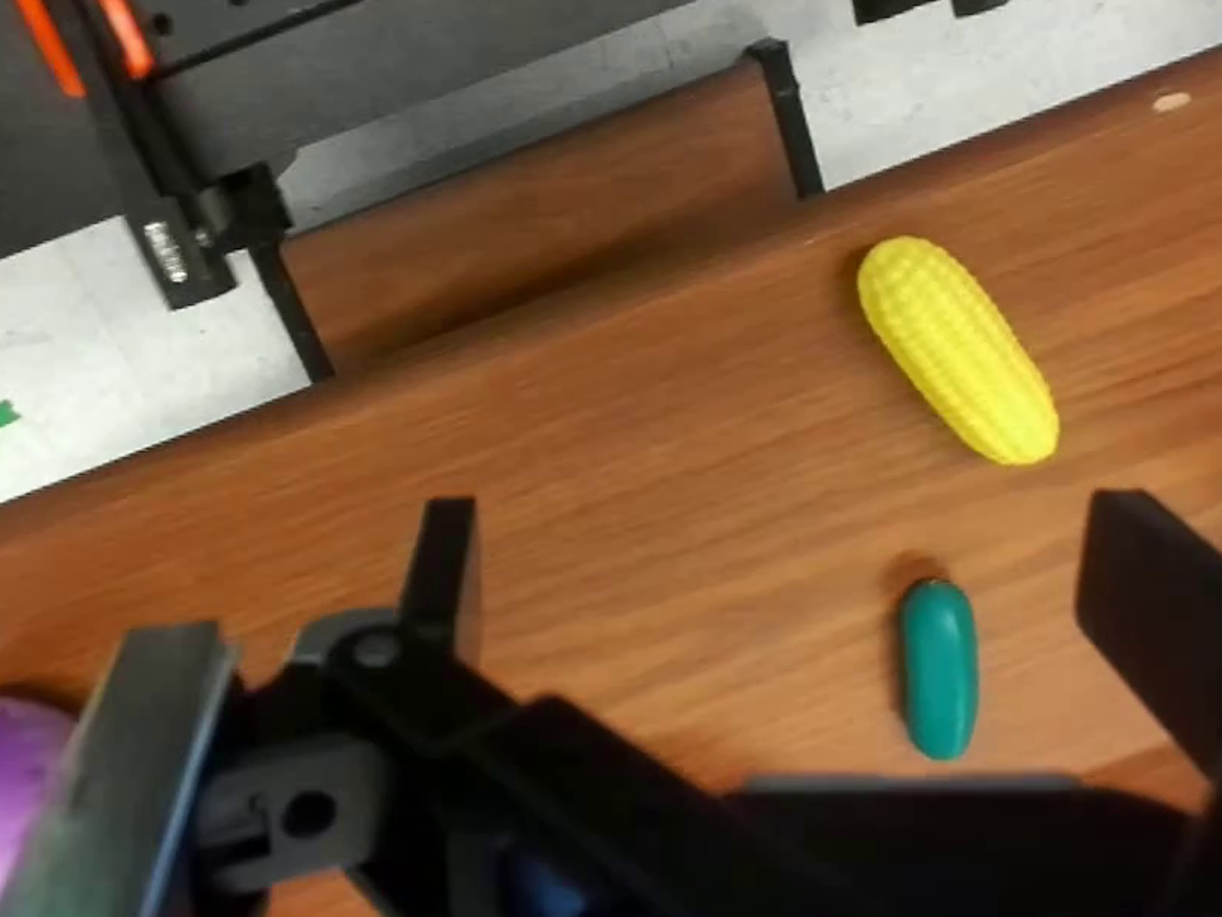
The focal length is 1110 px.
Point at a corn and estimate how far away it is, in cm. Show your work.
Position in the image: (932, 313)
Opposite edges: (881, 243), (1035, 462)
Apparent span = √((1035 - 881)² + (462 - 243)²) = 268 px
Actual span ≈ 8.9 cm
Depth = focal length · actual span / apparent span = 1110 · 8.9 / 268 = 36.9 cm
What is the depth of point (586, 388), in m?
0.365
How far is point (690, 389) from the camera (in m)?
0.368
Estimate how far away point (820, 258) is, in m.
0.358
